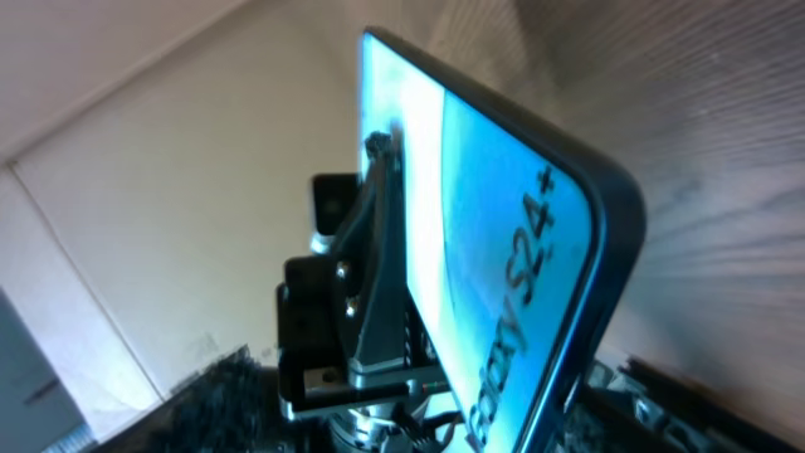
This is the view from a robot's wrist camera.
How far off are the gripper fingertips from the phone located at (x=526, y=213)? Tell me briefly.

Roughly 5.1 cm.

